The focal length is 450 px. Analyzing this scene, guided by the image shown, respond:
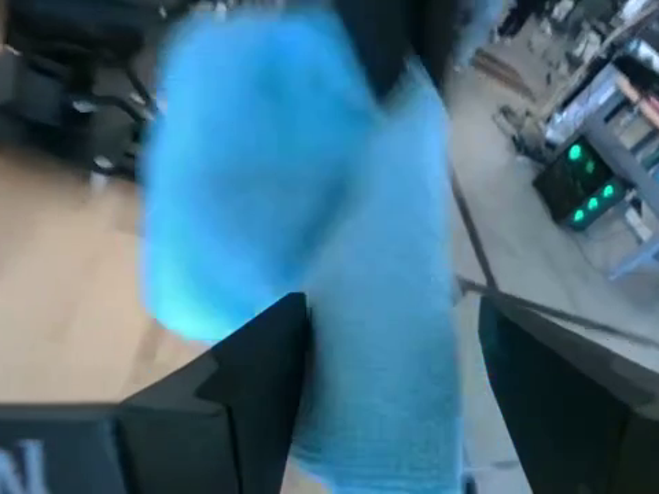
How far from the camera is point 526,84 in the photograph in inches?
186.76

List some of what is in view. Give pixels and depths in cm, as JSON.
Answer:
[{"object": "hanging towel", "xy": [302, 206], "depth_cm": 12.7}]

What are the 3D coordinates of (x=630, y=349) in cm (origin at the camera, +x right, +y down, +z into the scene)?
(162.0, 54.9, 232.4)

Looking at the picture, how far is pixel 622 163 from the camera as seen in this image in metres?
2.775

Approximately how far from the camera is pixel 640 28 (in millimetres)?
3200

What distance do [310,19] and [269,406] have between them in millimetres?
95

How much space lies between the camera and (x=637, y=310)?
267.0 cm

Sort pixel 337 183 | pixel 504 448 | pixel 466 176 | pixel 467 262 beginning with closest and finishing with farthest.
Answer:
pixel 337 183
pixel 504 448
pixel 467 262
pixel 466 176

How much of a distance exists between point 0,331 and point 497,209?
2771mm

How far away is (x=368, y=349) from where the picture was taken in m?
0.088

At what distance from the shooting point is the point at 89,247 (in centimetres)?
34.0

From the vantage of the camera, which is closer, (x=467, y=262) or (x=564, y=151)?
(x=467, y=262)

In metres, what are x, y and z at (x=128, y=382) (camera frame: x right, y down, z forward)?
(-0.129, 0.087, 0.290)

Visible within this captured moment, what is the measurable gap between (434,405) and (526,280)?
247.3cm

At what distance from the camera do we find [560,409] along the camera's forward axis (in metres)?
0.070

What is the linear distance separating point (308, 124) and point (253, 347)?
0.074 metres

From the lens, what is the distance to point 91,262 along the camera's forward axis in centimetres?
33.2

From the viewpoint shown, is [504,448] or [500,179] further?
[500,179]
